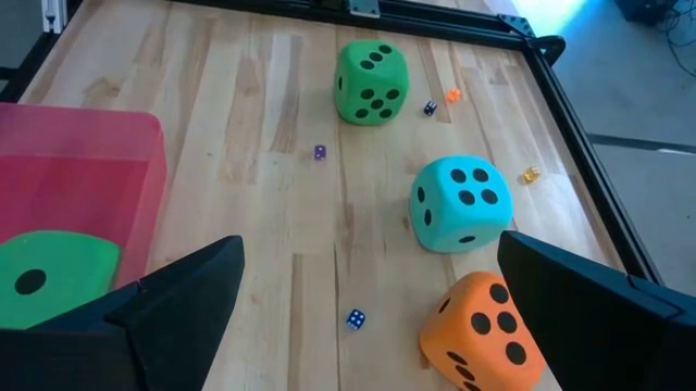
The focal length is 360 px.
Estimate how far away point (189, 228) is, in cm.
35.8
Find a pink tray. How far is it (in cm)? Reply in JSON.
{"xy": [83, 163], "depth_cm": 37.1}
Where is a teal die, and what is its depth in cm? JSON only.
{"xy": [460, 193], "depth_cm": 34.4}
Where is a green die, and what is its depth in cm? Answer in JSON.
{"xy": [371, 79], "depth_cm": 41.6}
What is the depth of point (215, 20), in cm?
53.8
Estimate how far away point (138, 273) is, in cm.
31.1
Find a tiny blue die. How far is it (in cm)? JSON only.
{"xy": [356, 319], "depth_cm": 33.2}
